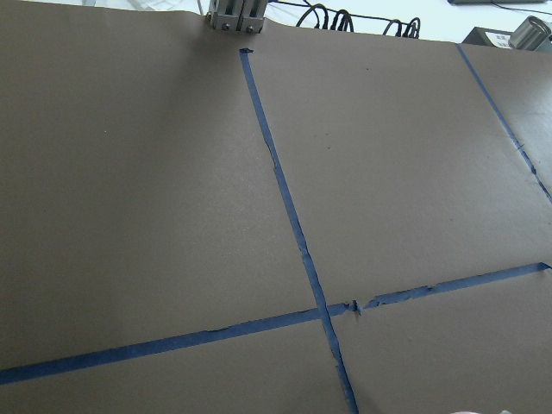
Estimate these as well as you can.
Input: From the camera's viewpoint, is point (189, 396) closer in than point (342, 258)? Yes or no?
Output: Yes.
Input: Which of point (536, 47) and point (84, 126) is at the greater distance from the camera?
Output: Point (536, 47) sits farther back.
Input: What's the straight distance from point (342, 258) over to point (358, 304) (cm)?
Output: About 4.9 cm apart.
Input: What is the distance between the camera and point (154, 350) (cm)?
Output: Roughly 31.4 cm from the viewpoint.
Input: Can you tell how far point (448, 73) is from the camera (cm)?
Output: That's 63.4 cm.
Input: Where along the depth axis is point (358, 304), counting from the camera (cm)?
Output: Depth: 38.4 cm.
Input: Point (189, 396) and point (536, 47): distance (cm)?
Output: Best guess: 89.6 cm.
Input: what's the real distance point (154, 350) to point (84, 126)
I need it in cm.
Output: I get 22.6 cm.
